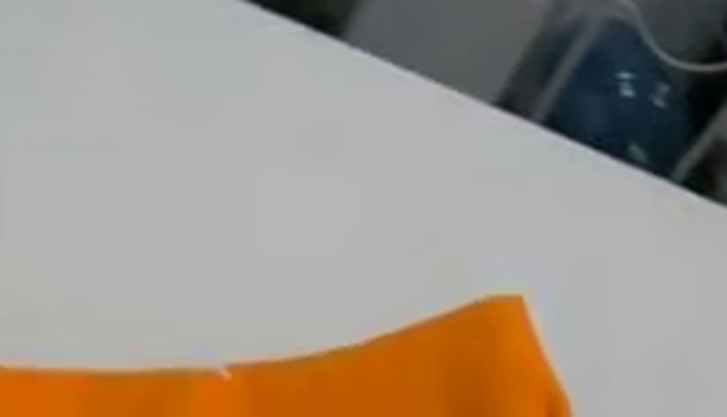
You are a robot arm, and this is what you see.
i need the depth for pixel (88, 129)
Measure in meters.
0.433 meters
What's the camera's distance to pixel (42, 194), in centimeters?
39.6 centimeters
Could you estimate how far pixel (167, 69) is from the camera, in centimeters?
48.3 centimeters
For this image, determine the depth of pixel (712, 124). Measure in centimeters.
172.8 centimeters
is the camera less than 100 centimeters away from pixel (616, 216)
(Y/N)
Y
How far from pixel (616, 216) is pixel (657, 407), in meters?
0.149 meters
